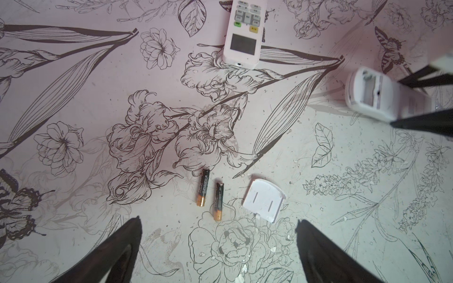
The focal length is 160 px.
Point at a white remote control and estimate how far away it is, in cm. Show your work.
Position in the image: (246, 26)
Edges: (227, 30), (262, 35)
Size in the image = √((262 - 227)² + (35 - 30)²) = 35 px
True size ≈ 5.3 cm
Depth = focal length · true size / size in the image = 160 · 5.3 / 35 = 24.2 cm
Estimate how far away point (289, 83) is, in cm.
25.4
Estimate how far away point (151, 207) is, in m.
0.199
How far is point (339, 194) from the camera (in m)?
0.230
